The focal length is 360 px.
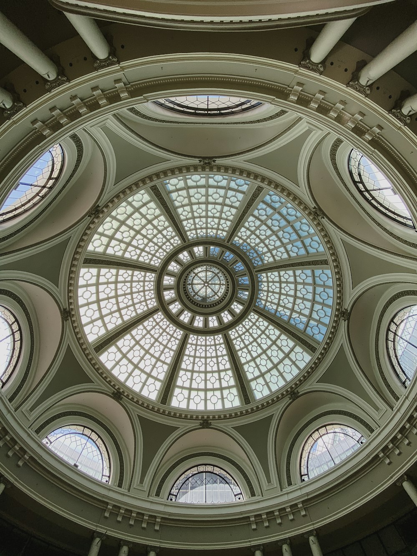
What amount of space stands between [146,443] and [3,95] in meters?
17.5

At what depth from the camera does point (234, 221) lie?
71.8 feet

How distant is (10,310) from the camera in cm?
1677

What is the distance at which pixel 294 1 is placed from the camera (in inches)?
291

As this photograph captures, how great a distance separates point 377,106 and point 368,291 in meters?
11.0

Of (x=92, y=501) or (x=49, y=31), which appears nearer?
(x=49, y=31)

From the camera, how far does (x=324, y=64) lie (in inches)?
348

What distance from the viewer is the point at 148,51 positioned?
893 centimetres

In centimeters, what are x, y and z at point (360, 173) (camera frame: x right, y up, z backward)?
(660, 453, -1559)

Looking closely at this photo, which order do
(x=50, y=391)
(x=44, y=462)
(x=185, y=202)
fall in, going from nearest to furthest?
(x=44, y=462)
(x=50, y=391)
(x=185, y=202)

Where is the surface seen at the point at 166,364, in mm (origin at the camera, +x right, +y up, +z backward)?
(-2796, -5702, -23781)

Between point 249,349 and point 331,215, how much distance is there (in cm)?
1076

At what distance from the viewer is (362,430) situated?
17.6 meters

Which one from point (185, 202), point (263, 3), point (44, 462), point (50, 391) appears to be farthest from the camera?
point (185, 202)

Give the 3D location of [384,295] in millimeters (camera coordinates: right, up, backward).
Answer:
(8518, -847, -17406)

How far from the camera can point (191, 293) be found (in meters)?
24.1

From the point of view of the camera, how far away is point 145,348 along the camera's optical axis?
23.5 meters

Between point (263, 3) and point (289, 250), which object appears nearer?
point (263, 3)

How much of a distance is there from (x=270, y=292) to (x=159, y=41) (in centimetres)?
1665

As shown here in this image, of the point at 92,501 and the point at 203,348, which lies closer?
the point at 92,501

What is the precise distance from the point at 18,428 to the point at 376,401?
1590cm

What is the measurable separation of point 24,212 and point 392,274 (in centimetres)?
1619

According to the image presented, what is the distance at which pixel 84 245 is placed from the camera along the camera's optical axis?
18328 millimetres
